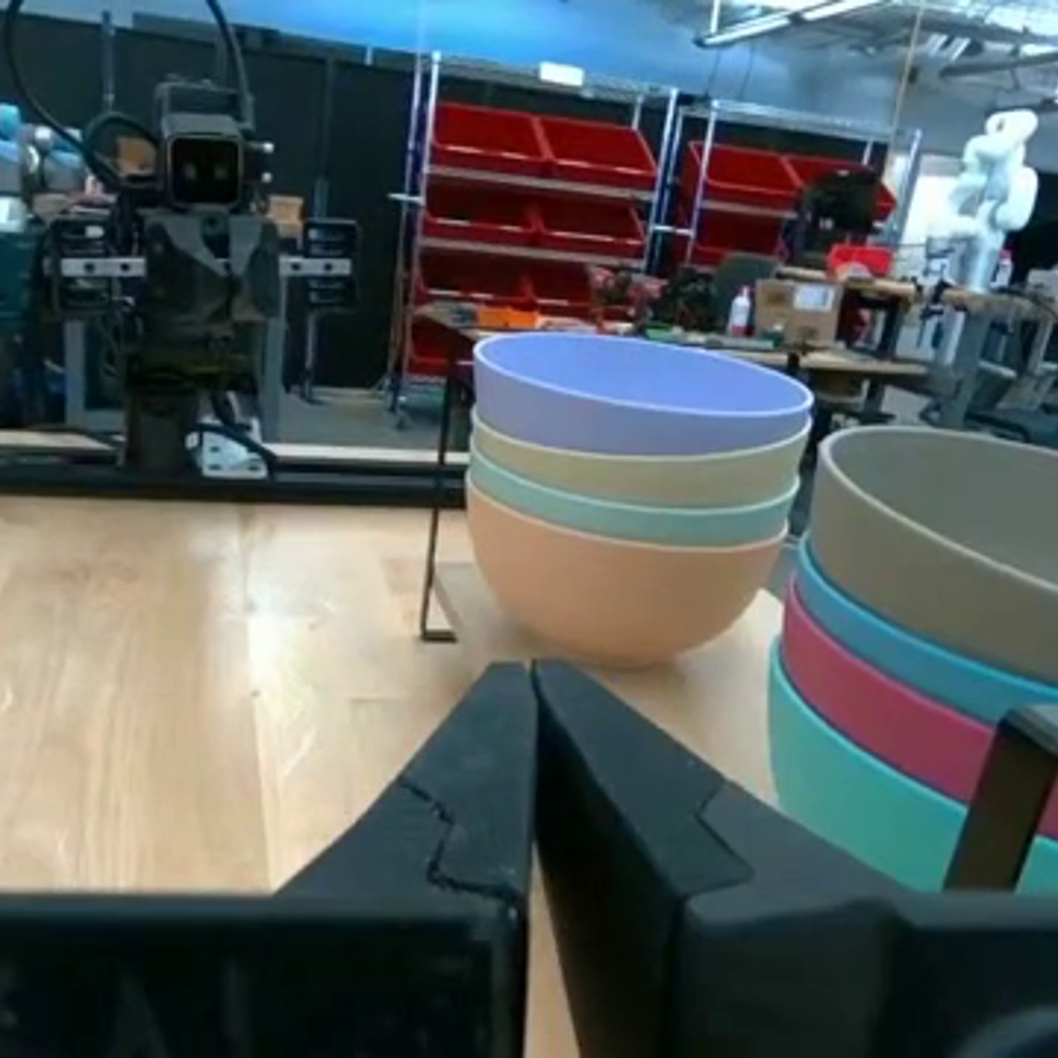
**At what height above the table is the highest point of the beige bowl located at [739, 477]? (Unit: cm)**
16.3 cm

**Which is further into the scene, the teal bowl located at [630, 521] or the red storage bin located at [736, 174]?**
the red storage bin

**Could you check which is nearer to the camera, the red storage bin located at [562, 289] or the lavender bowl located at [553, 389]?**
the lavender bowl

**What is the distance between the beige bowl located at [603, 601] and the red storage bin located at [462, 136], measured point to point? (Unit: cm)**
450.6 cm

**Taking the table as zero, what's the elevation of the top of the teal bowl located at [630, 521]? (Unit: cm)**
13.9 cm

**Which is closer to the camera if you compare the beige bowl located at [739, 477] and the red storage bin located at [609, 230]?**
the beige bowl

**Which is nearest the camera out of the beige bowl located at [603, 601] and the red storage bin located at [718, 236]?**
the beige bowl

